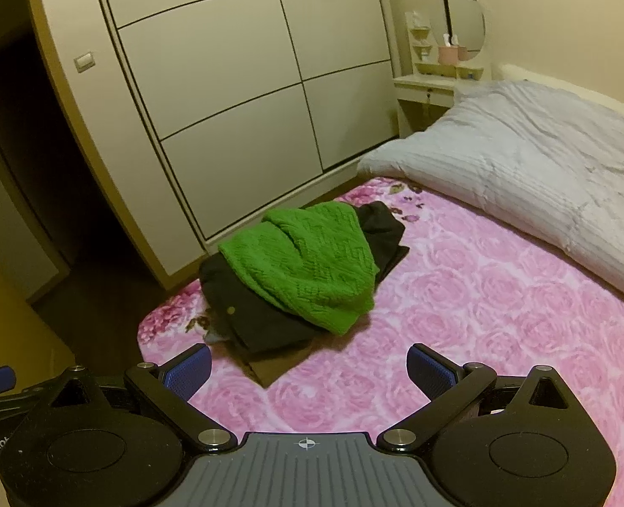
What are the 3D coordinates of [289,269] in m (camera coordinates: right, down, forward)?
(-0.044, 0.032, 0.629)

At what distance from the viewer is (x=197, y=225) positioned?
1617mm

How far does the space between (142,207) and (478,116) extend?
1561 mm

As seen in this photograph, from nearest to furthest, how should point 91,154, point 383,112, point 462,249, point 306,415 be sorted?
1. point 306,415
2. point 462,249
3. point 91,154
4. point 383,112

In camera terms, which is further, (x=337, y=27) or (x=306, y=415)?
(x=337, y=27)

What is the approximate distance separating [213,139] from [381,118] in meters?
1.160

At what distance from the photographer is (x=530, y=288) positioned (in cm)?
59.1

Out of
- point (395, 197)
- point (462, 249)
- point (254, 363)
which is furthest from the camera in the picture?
point (395, 197)

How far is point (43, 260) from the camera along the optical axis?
1.788 meters

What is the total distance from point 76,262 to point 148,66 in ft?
6.020

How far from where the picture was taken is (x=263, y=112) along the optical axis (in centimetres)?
153.6

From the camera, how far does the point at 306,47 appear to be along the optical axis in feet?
4.850

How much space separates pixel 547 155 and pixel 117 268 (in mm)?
2476

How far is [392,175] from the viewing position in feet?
3.386

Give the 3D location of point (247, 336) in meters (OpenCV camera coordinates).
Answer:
(-0.120, 0.154, 0.566)

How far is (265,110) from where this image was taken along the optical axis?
1534 mm

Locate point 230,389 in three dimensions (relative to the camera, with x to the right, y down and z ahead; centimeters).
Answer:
(-15.6, 26.0, 55.4)

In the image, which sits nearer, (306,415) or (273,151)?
(306,415)

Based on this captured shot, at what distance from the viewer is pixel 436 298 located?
63.5cm

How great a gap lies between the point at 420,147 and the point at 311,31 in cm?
107.2

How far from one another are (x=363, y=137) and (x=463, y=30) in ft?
3.381

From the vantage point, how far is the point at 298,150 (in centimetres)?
176.2

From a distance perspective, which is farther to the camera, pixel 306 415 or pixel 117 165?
pixel 117 165
